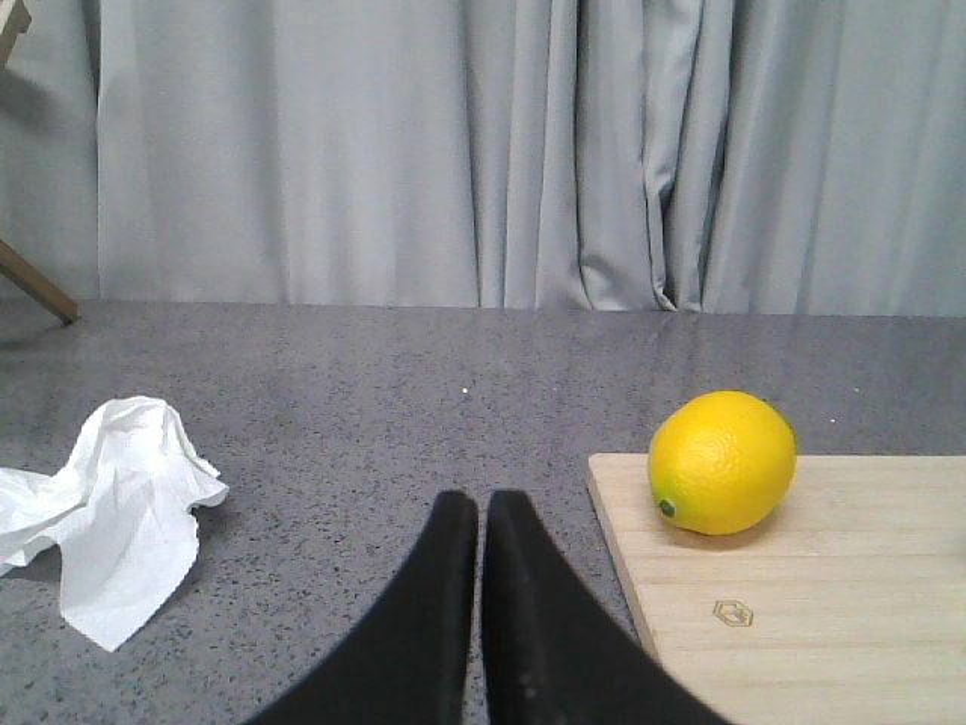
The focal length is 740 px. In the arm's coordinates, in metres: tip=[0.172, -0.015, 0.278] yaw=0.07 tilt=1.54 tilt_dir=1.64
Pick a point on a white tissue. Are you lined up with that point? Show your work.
White tissue: pixel (115, 506)
Spot straight below the gripper: below the image
Error right in the image ≈ -0.174 m
Error up in the image ≈ 0.221 m
Image right, in the arm's axes = (cos(yaw), sin(yaw)) = (cos(0.07), sin(0.07)) = (0.998, 0.070)
Image up, in the arm's axes = (-sin(yaw), cos(yaw)) = (-0.070, 0.998)
Move = error right * image right + error up * image up = -0.174 * (0.998, 0.070) + 0.221 * (-0.070, 0.998) = (-0.189, 0.208) m
New position = tip + move = (0.172, -0.015) + (-0.189, 0.208) = (-0.017, 0.193) m
Length of the move = sqrt((-0.189)^2 + 0.208^2) = 0.281 m
Lined up (within 0.02 m)? 0.281 >= 0.02, so no
